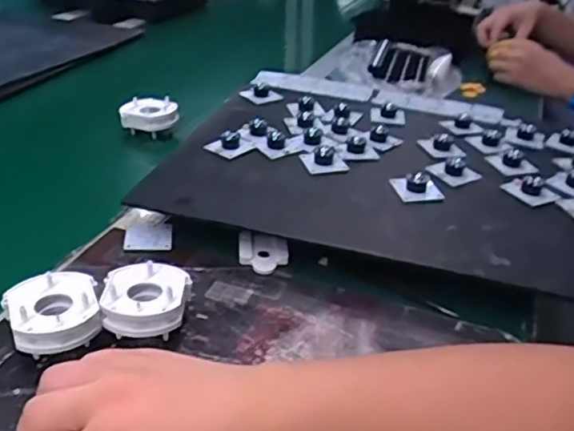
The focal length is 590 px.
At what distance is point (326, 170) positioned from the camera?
2.019 ft

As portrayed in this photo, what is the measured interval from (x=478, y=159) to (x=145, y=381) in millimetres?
496

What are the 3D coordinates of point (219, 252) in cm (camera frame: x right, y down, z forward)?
(-6.1, 3.4, 53.9)

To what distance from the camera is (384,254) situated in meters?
0.497

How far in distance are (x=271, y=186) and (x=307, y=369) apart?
0.294 meters

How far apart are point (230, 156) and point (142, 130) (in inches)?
6.97

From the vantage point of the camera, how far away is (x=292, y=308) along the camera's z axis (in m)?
0.481

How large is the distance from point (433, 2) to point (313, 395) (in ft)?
3.580

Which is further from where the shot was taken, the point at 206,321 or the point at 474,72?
the point at 474,72

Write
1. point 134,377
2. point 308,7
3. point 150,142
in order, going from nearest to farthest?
point 134,377
point 150,142
point 308,7

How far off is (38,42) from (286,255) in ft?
2.431

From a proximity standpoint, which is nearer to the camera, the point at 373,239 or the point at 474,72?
the point at 373,239

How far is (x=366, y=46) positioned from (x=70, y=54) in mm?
511

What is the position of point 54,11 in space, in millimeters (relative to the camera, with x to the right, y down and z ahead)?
(-491, -429, 1243)

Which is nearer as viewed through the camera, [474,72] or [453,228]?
[453,228]

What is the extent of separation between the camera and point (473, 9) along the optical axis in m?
1.190

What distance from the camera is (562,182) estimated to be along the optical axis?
2.029 ft

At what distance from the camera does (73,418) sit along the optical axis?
0.933 ft

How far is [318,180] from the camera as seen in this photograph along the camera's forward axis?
60.1 cm

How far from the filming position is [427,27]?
1.230m

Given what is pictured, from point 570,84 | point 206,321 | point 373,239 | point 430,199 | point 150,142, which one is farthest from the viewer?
point 570,84

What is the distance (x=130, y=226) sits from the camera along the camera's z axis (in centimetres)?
57.0

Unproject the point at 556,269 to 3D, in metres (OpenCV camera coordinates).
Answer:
(0.225, 0.045, 0.492)
